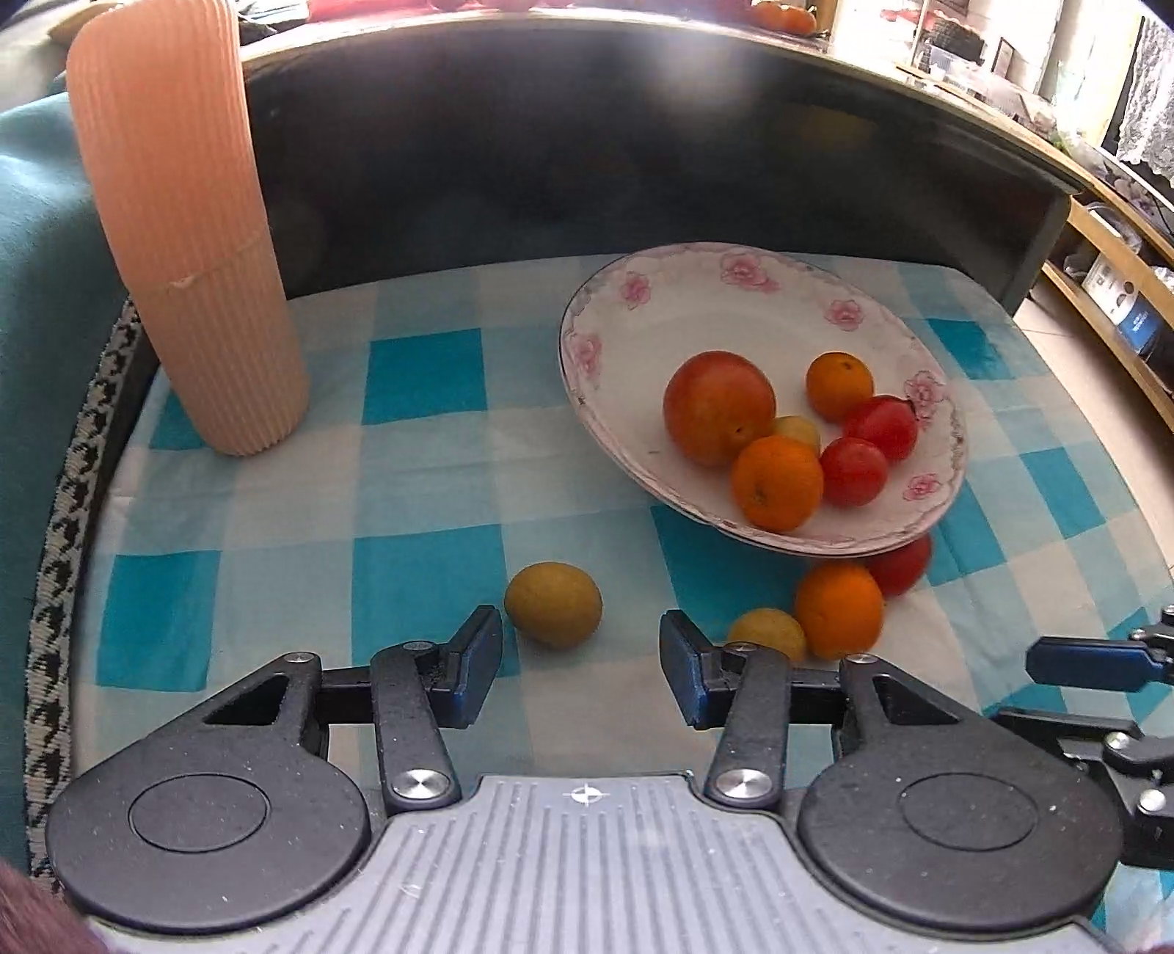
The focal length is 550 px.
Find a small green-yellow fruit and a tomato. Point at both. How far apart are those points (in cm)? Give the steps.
Small green-yellow fruit: pixel (552, 601), depth ≈ 16.3 cm
Tomato: pixel (853, 465), depth ≈ 18.7 cm
Difference in the image plane ≈ 11.8 cm
Depth difference = 18.7 - 16.3 = 2.4 cm
Total distance = √(difference in the image plane² + depth difference²) = √(11.8² + 2.4²) = 12.0 cm
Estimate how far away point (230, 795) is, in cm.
4.8
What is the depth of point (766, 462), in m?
0.177
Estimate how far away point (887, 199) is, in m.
0.280
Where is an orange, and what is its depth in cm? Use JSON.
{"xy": [837, 601], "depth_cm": 16.2}
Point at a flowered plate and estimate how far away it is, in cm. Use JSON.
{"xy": [662, 306], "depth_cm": 25.8}
